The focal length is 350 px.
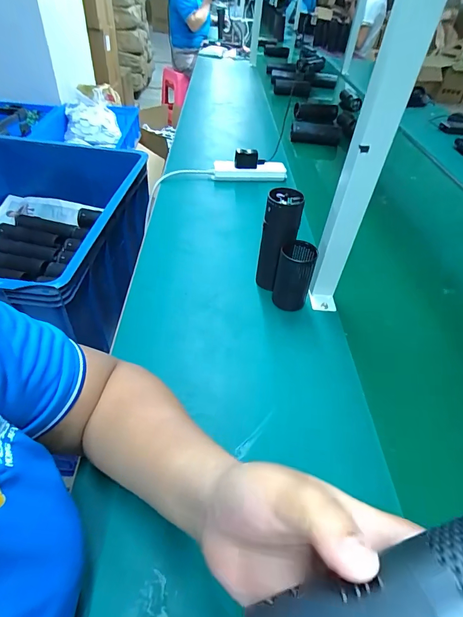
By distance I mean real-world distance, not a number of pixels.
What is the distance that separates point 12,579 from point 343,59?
2.871m

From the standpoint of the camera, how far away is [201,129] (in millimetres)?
1158

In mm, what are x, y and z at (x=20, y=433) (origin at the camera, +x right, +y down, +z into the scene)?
(-149, 88, 245)

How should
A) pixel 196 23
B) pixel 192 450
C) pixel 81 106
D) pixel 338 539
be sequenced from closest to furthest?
pixel 338 539, pixel 192 450, pixel 81 106, pixel 196 23

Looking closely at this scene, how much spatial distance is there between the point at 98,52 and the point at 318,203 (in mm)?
1814

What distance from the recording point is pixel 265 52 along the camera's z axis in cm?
234.1

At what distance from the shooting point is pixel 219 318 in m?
0.551

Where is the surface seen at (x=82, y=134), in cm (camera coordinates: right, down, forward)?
(-71.1, -83.4, 166.7)

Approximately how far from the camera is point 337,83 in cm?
175.5

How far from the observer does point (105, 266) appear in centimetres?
75.1

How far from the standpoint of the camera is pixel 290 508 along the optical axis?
6.00 inches

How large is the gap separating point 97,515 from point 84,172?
2.994ft

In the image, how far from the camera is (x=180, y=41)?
2.345 meters

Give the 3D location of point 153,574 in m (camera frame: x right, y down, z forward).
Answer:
(-0.072, 0.246, 0.322)

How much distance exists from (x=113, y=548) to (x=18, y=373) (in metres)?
0.206

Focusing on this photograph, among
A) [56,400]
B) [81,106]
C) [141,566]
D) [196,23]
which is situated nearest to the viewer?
[56,400]

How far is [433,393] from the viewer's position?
72.8 centimetres

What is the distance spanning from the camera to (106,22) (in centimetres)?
201.2

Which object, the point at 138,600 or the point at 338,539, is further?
the point at 138,600

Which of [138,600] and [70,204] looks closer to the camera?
[138,600]

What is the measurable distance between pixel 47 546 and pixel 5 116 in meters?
1.601

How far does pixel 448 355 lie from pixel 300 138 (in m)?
0.832

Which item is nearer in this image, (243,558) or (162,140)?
(243,558)
